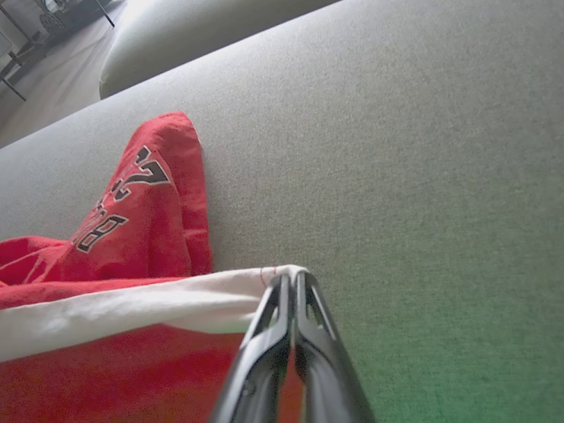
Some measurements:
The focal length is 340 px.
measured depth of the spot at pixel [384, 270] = 16.0 cm
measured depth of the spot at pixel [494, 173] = 16.5 cm
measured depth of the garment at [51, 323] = 12.8 cm
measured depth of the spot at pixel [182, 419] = 14.1 cm
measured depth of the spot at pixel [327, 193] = 19.7 cm
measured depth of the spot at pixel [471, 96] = 19.8 cm
